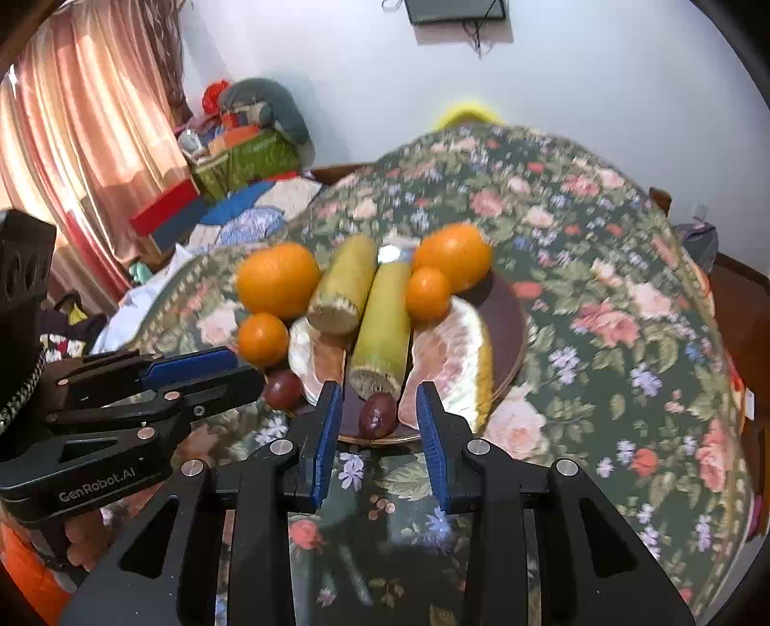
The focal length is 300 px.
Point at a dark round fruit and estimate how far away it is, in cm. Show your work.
Position in the image: (378, 422)
Endpoints: (359, 416), (396, 416)
Size in the image = 396 - 359 = 37 px
Actual size ~ 1.9 cm
Distance = focal length * actual size / size in the image = 300 * 1.9 / 37 = 15.4 cm
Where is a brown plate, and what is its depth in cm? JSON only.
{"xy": [501, 309], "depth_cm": 19.9}
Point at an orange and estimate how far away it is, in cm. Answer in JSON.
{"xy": [458, 251], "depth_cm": 19.8}
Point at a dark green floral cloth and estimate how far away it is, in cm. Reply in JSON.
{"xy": [621, 383], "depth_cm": 14.7}
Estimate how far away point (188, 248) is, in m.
0.835
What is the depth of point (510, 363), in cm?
16.3
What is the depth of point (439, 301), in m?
0.182
